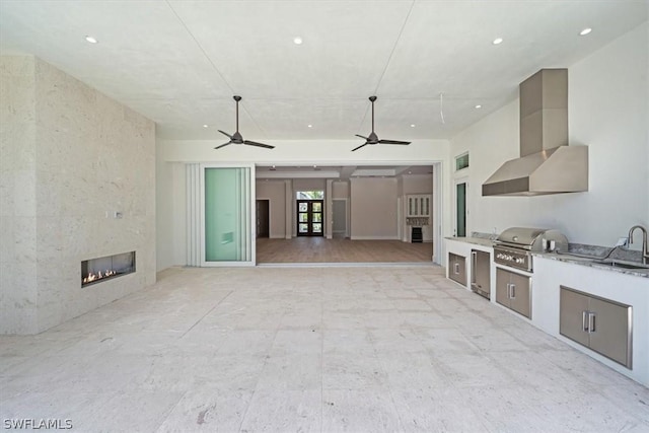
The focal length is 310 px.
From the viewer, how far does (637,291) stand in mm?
2504

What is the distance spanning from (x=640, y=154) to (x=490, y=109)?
110 inches

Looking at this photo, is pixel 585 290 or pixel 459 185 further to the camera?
pixel 459 185

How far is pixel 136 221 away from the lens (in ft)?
18.1

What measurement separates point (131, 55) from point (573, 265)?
5.29m

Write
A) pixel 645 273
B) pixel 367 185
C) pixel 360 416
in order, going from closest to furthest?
pixel 360 416 → pixel 645 273 → pixel 367 185

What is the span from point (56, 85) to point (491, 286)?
646 cm

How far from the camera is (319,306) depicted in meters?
4.52

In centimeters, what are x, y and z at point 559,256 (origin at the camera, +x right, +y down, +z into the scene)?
(263, 44, 350)

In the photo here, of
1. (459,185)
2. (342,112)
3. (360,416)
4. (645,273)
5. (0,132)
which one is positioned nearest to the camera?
(360,416)

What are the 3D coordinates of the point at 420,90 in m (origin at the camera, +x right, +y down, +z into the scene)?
(1.44, -1.89, 4.69)

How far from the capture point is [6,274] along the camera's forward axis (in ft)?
11.8

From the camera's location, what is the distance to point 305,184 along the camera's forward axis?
1681cm

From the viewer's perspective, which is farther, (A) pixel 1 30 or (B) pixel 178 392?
(A) pixel 1 30

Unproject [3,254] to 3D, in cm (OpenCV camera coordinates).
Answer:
(-367, 43, 358)

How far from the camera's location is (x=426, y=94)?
486 cm

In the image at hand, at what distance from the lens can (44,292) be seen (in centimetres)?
372

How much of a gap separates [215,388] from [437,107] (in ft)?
17.2

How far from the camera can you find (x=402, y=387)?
241 cm

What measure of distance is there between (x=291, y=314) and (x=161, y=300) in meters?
2.26

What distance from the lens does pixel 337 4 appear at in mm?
2713

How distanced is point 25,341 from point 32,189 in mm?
1687

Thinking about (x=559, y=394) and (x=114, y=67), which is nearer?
(x=559, y=394)
